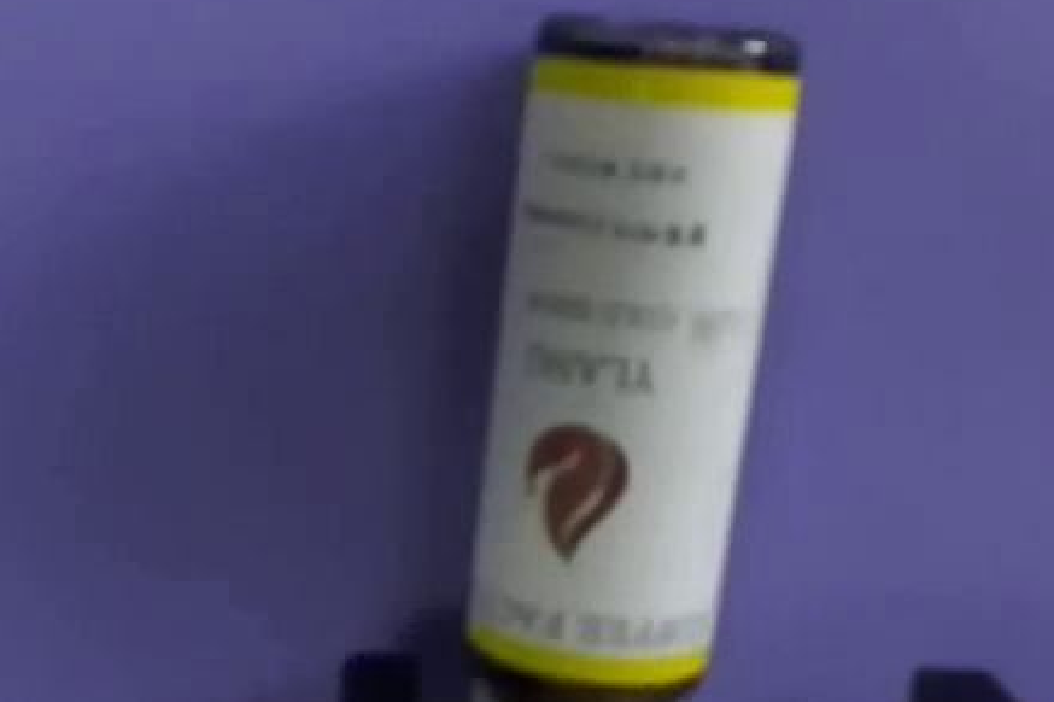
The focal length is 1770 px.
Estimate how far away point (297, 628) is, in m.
0.186
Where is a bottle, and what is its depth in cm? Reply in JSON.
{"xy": [662, 100], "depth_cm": 15.5}
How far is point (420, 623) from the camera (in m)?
0.187
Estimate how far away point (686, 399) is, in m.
0.164
